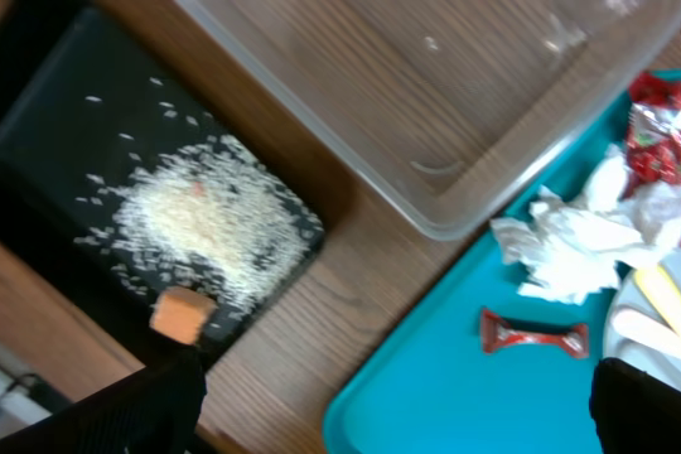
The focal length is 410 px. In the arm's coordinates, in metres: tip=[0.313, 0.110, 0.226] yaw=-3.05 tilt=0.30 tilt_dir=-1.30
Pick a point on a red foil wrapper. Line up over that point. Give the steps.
Red foil wrapper: at (502, 336)
Where the gripper would land: (413, 223)
Offset right in the picture ~ 0.069 m
Offset up in the picture ~ -0.081 m
Picture right, in the arm's axes = (cos(yaw), sin(yaw)) = (cos(-3.05), sin(-3.05)) = (-0.996, -0.091)
Picture up, in the arm's axes = (-sin(yaw), cos(yaw)) = (0.091, -0.996)
Move = offset right * picture right + offset up * picture up = 0.069 * (-0.996, -0.091) + (-0.081) * (0.091, -0.996) = (-0.076, 0.074) m
New position = tip + move = (0.313, 0.110) + (-0.076, 0.074) = (0.237, 0.184) m
Length of the move = sqrt((-0.076)**2 + 0.074**2) = 0.106 m
Lined up already (within 0.02 m)? 0.106 >= 0.02, so no
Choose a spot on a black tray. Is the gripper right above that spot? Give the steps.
Black tray: at (59, 143)
Where the gripper would land: (413, 223)
Offset right in the picture ~ -0.286 m
Offset up in the picture ~ 0.060 m
Picture right, in the arm's axes = (cos(yaw), sin(yaw)) = (cos(-3.05), sin(-3.05)) = (-0.996, -0.091)
Picture up, in the arm's axes = (-sin(yaw), cos(yaw)) = (0.091, -0.996)
Move = offset right * picture right + offset up * picture up = -0.286 * (-0.996, -0.091) + 0.060 * (0.091, -0.996) = (0.290, -0.034) m
New position = tip + move = (0.313, 0.110) + (0.290, -0.034) = (0.603, 0.076) m
Length of the move = sqrt(0.290**2 + (-0.034)**2) = 0.292 m
Lined up (within 0.02 m)? 0.292 >= 0.02, so no
